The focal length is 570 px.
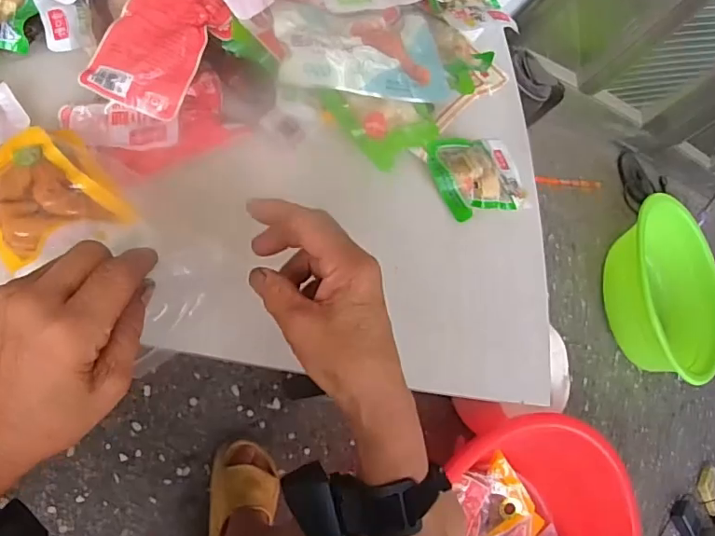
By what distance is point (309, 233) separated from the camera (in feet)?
1.087

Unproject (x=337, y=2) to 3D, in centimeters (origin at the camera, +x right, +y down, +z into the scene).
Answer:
(-0.3, -19.2, 38.8)

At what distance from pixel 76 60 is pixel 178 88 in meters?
0.097

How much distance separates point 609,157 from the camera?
1.567 metres

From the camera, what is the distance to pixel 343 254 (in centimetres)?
32.6

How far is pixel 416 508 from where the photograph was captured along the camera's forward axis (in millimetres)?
321

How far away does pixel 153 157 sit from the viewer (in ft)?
1.268

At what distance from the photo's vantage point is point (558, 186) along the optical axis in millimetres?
1427

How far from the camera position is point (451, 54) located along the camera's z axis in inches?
19.81

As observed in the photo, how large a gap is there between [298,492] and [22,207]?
255 mm

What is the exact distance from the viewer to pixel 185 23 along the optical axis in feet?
1.266

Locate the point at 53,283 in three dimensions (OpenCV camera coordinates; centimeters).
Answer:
(-13.2, 0.6, 22.4)

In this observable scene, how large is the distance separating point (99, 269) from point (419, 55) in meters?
0.340

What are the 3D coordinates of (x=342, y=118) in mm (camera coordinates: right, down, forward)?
(-8, -120, 456)

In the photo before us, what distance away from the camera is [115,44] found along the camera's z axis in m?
0.368
